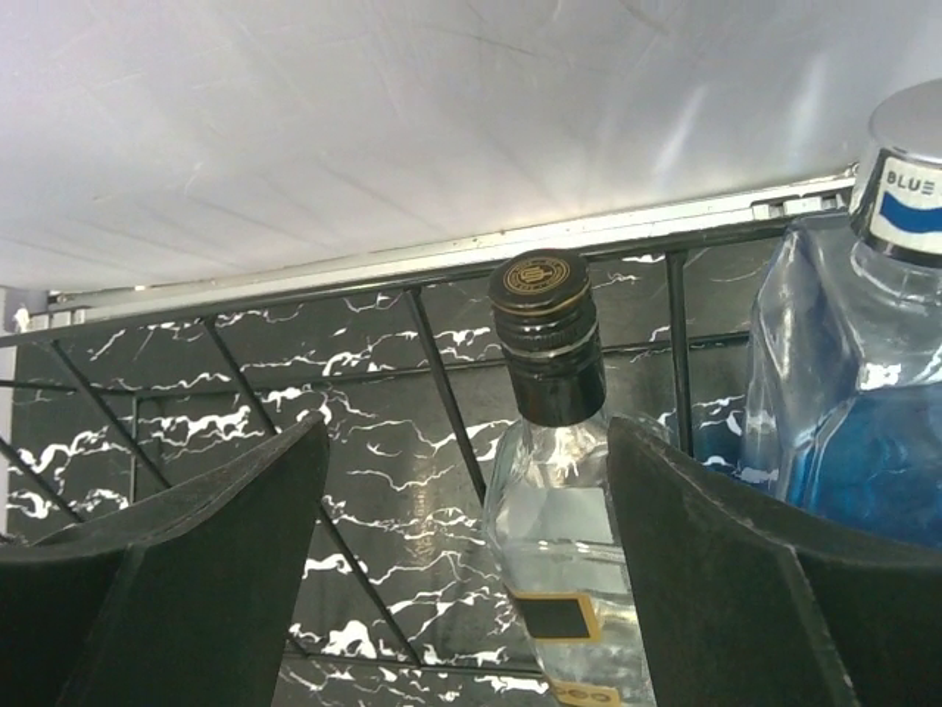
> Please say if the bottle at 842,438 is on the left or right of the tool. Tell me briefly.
Pretty sure it's right.
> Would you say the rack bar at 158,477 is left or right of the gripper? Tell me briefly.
Pretty sure it's left.
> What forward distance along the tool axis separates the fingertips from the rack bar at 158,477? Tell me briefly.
14.5 centimetres or so.
